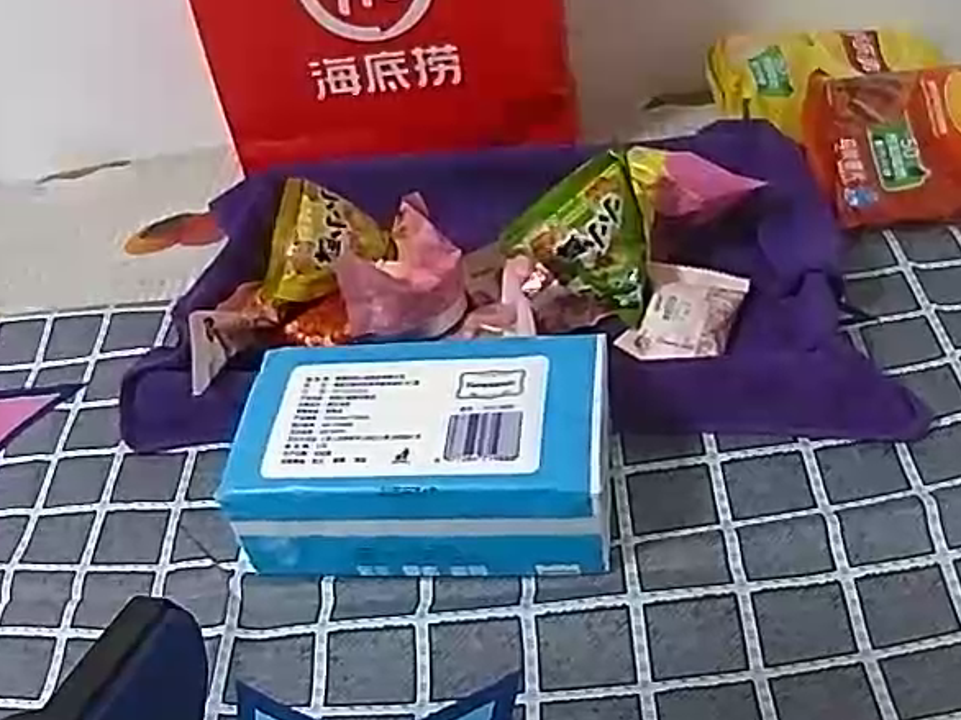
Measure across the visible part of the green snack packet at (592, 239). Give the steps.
Physical span ~ 6.2 cm
Endpoints: (565, 285), (631, 175)
Apparent span = sqrt((631 - 565)**2 + (285 - 175)**2) = 128 px
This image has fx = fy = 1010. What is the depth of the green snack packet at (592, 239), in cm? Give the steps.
Distance from the camera = focal length * physical span / apparent span = 1010 * 6.2 / 128 = 48.9 cm
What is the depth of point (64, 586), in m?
0.402
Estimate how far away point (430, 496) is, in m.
0.373
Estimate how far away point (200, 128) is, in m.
0.725
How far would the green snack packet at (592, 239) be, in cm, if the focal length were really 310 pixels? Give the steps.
Distance from the camera = focal length * physical span / apparent span = 310 * 6.2 / 128 = 15.0 cm
